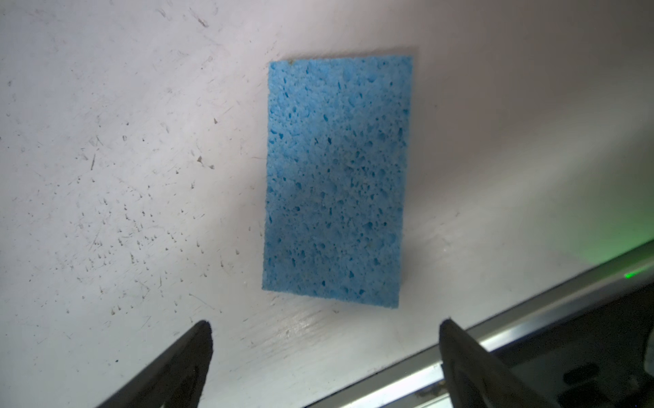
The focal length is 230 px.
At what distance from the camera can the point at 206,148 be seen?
14.8 centimetres

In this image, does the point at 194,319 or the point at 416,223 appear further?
the point at 194,319

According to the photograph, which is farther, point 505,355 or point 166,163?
point 166,163

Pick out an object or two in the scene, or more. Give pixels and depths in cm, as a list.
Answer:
- loose light-blue sponge (336, 180): 11.9 cm

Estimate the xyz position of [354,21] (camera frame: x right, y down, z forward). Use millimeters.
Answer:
(16, -94, 128)

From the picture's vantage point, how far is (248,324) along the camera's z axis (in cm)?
14.8

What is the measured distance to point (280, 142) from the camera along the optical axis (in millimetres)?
124

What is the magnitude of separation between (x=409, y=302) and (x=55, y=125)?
273 millimetres

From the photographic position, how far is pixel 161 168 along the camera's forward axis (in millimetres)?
155

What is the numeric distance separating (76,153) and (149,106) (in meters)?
0.070

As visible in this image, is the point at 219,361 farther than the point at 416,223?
Yes

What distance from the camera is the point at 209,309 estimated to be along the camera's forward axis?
0.153 m

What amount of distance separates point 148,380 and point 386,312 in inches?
4.26

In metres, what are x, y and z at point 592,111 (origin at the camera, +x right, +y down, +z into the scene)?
(0.128, -0.040, 0.109)

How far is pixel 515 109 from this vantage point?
115 mm

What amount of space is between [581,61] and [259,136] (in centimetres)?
16.8

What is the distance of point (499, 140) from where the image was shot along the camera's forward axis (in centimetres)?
11.7

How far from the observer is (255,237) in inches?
5.69
